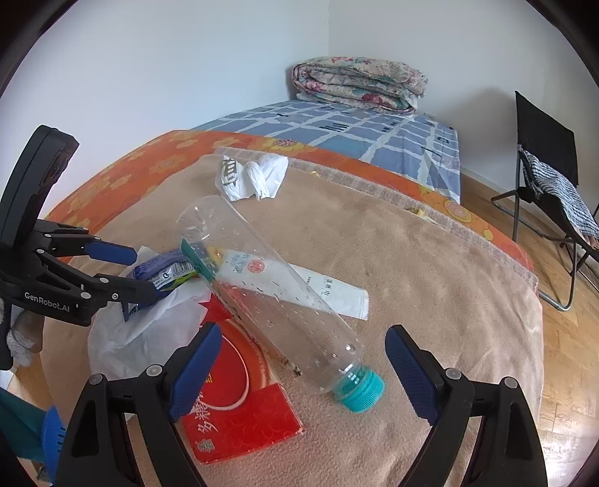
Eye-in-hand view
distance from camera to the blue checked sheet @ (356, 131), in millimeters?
about 670 mm
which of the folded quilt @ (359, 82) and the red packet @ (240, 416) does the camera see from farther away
the folded quilt
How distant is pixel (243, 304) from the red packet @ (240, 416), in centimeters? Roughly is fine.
about 7 cm
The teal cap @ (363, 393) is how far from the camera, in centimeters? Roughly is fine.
about 13 cm
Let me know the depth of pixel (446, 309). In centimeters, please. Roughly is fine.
about 19 cm
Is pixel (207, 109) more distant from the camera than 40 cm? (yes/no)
yes
